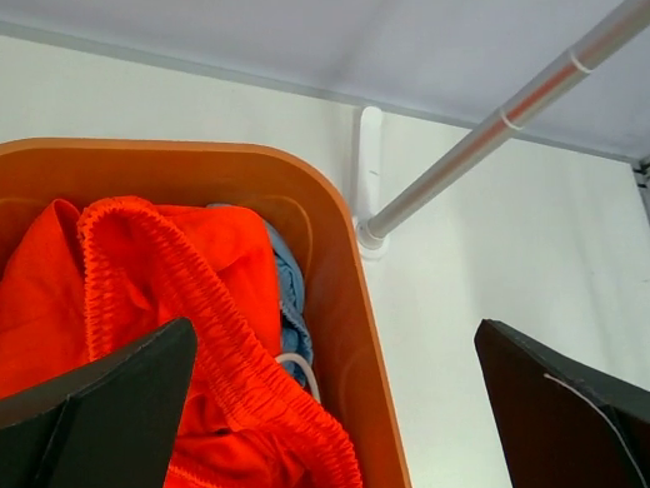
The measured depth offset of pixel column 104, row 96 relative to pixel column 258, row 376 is 0.221 m.
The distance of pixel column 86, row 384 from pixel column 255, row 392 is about 0.231 m.
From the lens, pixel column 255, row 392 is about 0.313 m away.
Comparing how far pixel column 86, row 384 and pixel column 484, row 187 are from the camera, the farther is pixel column 484, row 187.
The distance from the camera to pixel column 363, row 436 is 0.360 m.
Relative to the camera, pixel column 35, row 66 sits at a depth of 0.521 m.
